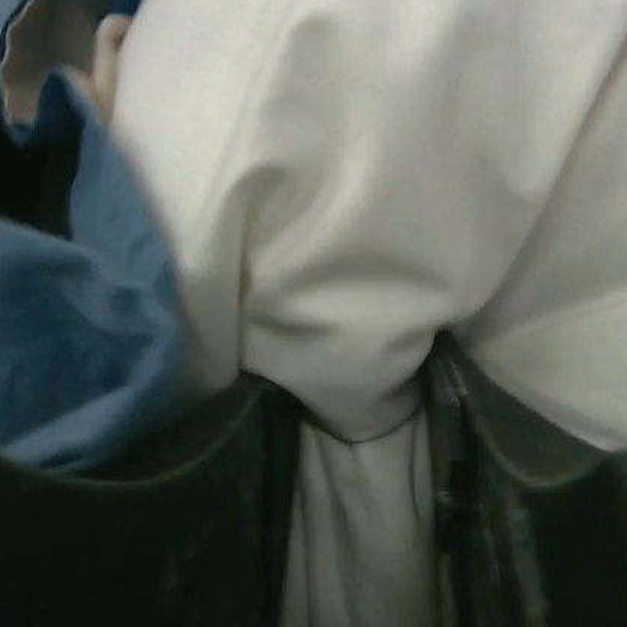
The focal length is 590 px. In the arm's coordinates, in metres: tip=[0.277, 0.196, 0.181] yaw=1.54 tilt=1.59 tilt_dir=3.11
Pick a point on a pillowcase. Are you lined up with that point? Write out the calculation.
Pillowcase: at (59, 311)
Spot straight below the gripper: (365, 341)
Error right in the image ≈ -0.027 m
Error up in the image ≈ -0.024 m, after correcting for the viewing angle (in raw pixels, the point is above the landing spot)
Image right, in the arm's axes = (cos(yaw), sin(yaw)) = (cos(1.54), sin(1.54)) = (0.031, 1.000)
Image up, in the arm's axes = (-sin(yaw), cos(yaw)) = (-1.000, 0.031)
Move = error right × image right + error up × image up = -0.027 × (0.031, 1.000) + (-0.024) × (-1.000, 0.031) = (0.023, -0.028) m
Target = tip + move = (0.277, 0.196) + (0.023, -0.028) = (0.300, 0.168) m
Distance to move = √(0.023² + (-0.028)²) = 0.036 m
Lined up (within 0.02 m)? 0.036 ≥ 0.02, so no
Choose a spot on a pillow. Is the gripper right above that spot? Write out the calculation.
Pillow: at (510, 131)
Spot straight below the gripper: (365, 341)
Error right in the image ≈ 0.050 m
Error up in the image ≈ 0.007 m
Image right, in the arm's axes = (cos(yaw), sin(yaw)) = (cos(1.54), sin(1.54)) = (0.031, 1.000)
Image up, in the arm's axes = (-sin(yaw), cos(yaw)) = (-1.000, 0.031)
Move = error right × image right + error up × image up = 0.050 × (0.031, 1.000) + 0.007 × (-1.000, 0.031) = (-0.005, 0.050) m
Target = tip + move = (0.277, 0.196) + (-0.005, 0.050) = (0.272, 0.246) m
Distance to move = √((-0.005)² + 0.050²) = 0.050 m
Lined up (within 0.02 m)? 0.050 ≥ 0.02, so no
